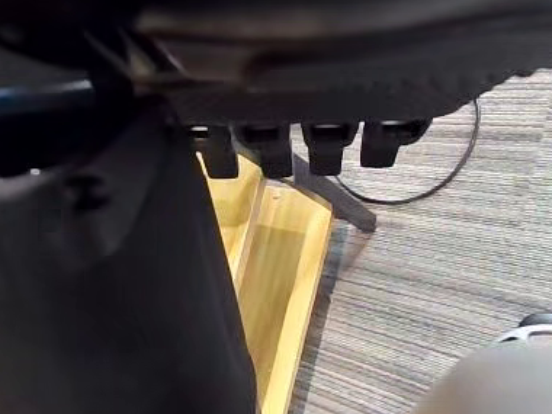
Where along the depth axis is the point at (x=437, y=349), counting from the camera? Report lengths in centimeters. 53.2 centimeters
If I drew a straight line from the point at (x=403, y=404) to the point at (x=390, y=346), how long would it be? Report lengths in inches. 2.9 inches
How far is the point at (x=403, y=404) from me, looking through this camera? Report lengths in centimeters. 53.6 centimeters
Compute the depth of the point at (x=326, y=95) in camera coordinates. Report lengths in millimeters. 62 millimeters
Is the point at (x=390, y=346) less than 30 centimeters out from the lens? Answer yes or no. no
